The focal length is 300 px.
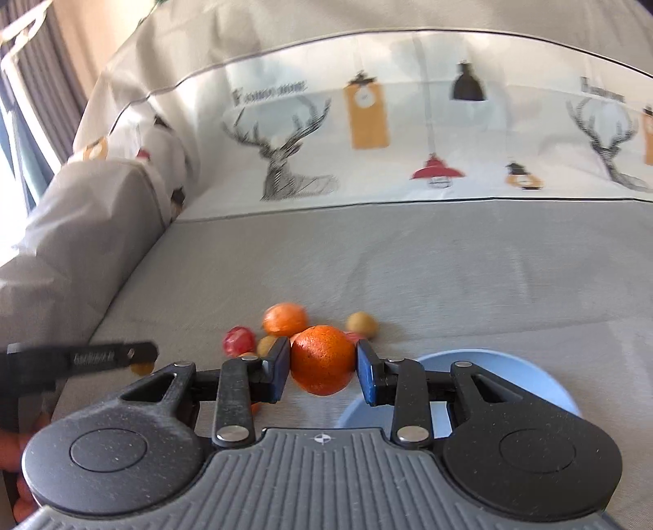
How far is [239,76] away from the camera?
0.426 metres

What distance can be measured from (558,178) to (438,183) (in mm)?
209

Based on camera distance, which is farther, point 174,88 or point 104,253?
point 174,88

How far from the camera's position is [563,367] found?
0.658ft

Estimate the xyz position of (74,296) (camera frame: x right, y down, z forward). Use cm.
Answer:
(-31.0, 2.8, 28.5)

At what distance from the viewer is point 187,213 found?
0.493 meters

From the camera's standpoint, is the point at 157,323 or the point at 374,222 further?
the point at 374,222

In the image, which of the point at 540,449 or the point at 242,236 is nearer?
the point at 540,449

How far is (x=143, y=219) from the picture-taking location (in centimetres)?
39.9

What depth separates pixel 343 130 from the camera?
18.02 inches

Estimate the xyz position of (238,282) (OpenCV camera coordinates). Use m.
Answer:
(-0.102, 0.010, 0.356)

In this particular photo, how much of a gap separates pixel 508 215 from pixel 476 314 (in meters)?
0.167

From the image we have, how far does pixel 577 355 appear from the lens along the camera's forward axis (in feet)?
0.663

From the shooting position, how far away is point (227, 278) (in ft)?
1.196

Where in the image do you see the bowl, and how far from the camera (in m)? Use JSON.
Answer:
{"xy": [530, 369], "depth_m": 0.190}

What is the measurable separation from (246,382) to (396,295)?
0.238 meters

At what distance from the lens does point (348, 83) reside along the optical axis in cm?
41.5

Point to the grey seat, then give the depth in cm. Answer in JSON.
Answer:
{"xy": [449, 265], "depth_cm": 30.9}

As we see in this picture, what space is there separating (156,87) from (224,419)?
611 mm
